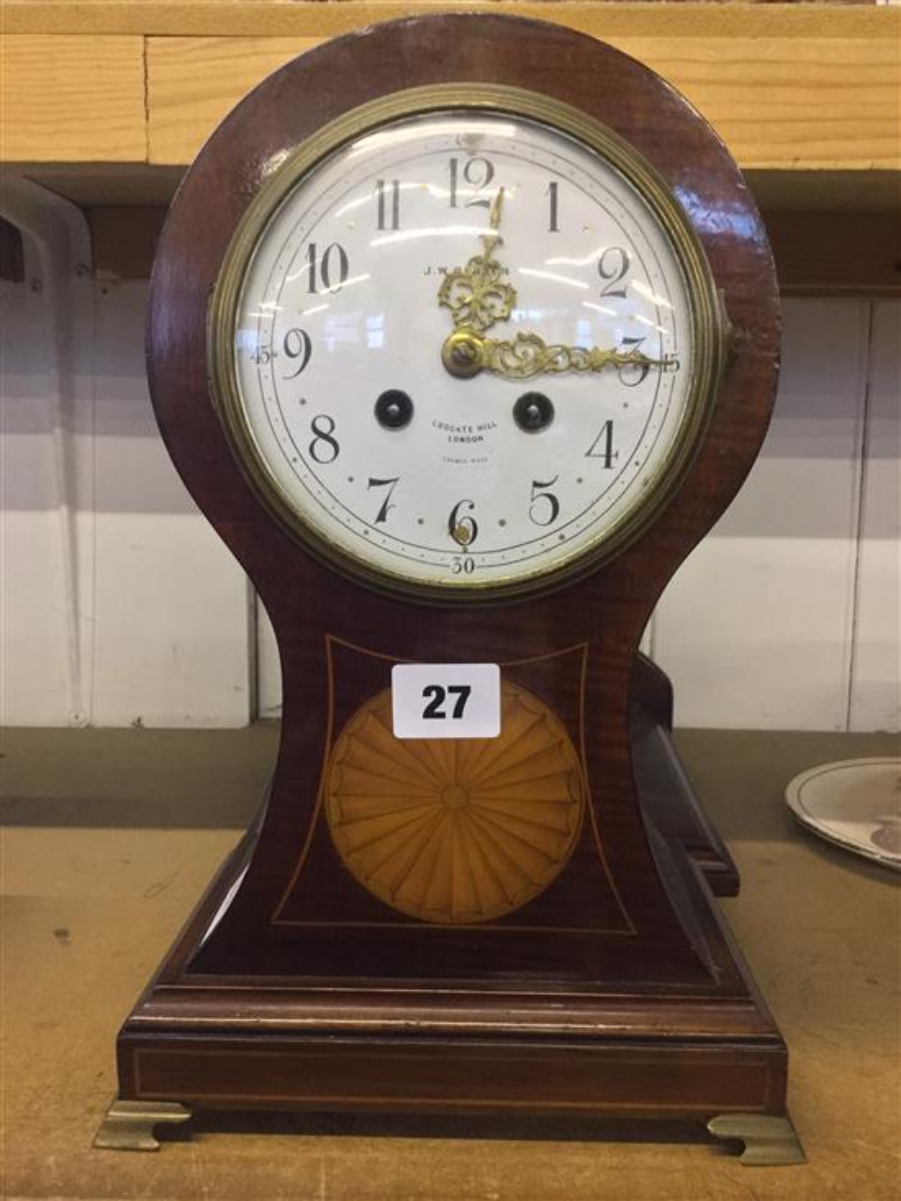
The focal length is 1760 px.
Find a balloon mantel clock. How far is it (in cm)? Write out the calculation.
Pixel: (467, 580)
Edge pixels: (459, 1105), (467, 15)
Apparent size = sqrt((467 - 459)**2 + (1105 - 15)**2) = 1090 px
Actual size ~ 28.6 cm
Depth = focal length * actual size / apparent size = 1760 * 28.6 / 1090 = 46.2 cm
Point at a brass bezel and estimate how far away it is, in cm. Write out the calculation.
Pixel: (659, 207)
Edge pixels: (212, 300), (723, 364)
Apparent size = sqrt((723 - 212)**2 + (364 - 300)**2) = 515 px
Actual size ~ 13.1 cm
Depth = focal length * actual size / apparent size = 1760 * 13.1 / 515 = 44.8 cm
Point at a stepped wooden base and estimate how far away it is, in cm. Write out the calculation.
Pixel: (466, 1024)
Edge pixels: (122, 1059), (760, 1005)
Apparent size = sqrt((760 - 122)**2 + (1059 - 1005)**2) = 640 px
Actual size ~ 17.1 cm
Depth = focal length * actual size / apparent size = 1760 * 17.1 / 640 = 47.0 cm
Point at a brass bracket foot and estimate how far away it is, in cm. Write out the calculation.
Pixel: (136, 1123)
Edge pixels: (94, 1137), (189, 1110)
Apparent size = sqrt((189 - 94)**2 + (1137 - 1110)**2) = 99 px
Actual size ~ 2.6 cm
Depth = focal length * actual size / apparent size = 1760 * 2.6 / 99 = 46.2 cm
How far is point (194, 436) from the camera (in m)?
0.458
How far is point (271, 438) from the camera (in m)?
0.457
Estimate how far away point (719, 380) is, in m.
0.449
